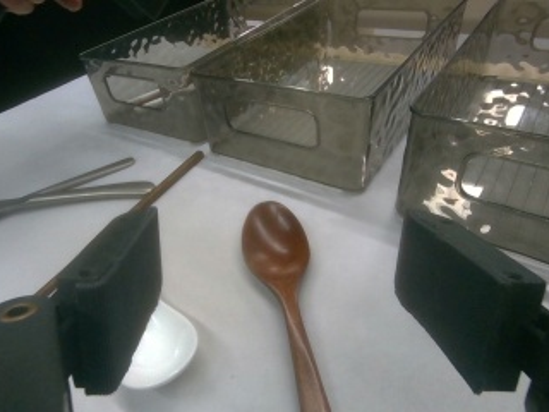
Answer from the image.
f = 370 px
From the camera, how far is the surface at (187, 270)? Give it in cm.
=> 24.0 centimeters
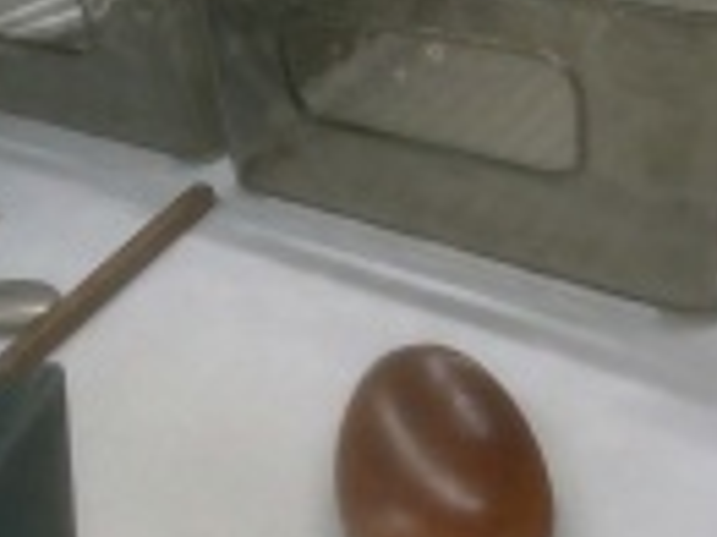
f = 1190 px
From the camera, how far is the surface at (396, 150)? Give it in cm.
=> 30.5 centimeters
